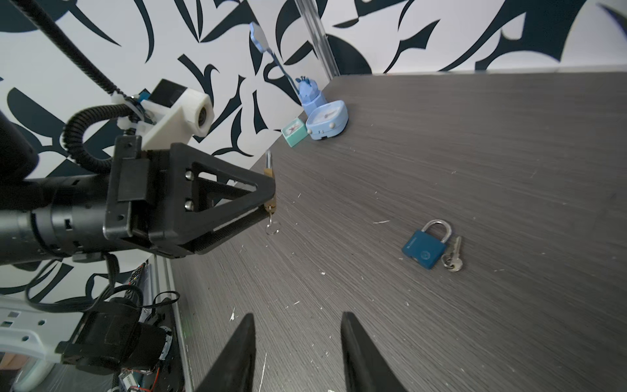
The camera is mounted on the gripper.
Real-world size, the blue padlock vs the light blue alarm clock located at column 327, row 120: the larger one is the light blue alarm clock.
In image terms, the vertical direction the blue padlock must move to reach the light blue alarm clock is up.
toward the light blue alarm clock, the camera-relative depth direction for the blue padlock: farther
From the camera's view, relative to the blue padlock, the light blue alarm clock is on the left.
